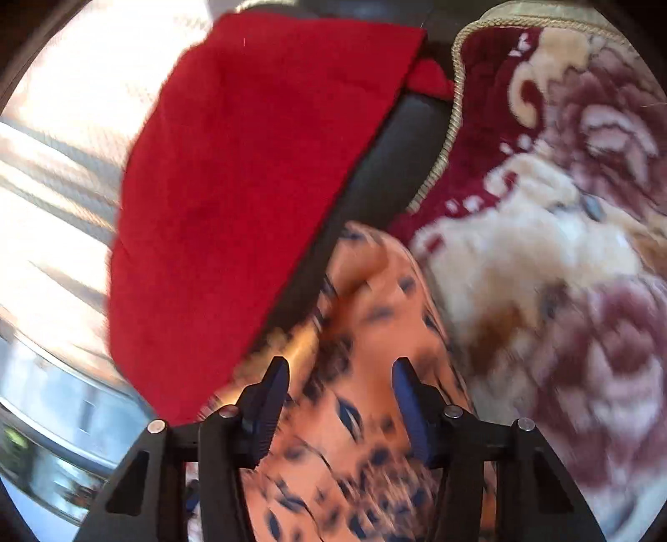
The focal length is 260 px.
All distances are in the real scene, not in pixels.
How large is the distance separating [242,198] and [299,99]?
0.177 m

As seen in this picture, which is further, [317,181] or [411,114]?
[317,181]

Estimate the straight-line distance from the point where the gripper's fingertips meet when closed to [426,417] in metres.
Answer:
0.058

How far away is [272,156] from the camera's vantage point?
1.080 feet

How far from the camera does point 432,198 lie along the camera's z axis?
0.820 feet

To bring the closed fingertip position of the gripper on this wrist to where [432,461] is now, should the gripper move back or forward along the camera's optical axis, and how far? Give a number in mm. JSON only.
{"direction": "back", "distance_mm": 64}

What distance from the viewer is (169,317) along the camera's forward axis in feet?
1.788

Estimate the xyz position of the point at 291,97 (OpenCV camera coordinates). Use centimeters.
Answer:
(-6.4, -27.4, 27.8)

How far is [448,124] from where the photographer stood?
24.2 centimetres

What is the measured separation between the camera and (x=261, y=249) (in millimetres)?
392

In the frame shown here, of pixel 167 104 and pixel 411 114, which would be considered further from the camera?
pixel 167 104

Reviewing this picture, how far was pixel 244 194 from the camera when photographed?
36.8 cm

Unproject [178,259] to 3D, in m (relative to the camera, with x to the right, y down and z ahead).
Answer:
(-0.335, -0.070, 0.466)

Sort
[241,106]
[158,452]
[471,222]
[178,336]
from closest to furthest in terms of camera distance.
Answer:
1. [158,452]
2. [471,222]
3. [241,106]
4. [178,336]

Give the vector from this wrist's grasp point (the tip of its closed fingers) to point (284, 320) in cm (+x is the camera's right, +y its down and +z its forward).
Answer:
(-9.0, 1.0, 29.8)

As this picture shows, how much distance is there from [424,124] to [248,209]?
0.940 ft

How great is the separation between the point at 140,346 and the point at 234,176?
26.41 inches

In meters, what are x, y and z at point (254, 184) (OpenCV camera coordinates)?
(-0.126, -0.166, 0.356)

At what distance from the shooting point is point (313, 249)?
0.364 m

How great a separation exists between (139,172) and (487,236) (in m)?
0.665

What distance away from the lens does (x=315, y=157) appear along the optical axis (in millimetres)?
311

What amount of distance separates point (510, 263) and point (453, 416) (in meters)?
0.122

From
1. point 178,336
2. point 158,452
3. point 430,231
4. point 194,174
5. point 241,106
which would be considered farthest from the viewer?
point 178,336

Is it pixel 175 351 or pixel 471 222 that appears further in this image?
pixel 175 351

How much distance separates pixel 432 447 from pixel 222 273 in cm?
44.9

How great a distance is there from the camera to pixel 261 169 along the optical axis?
0.342 metres

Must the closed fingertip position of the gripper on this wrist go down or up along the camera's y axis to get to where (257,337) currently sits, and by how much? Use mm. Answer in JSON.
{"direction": "down", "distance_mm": 46}
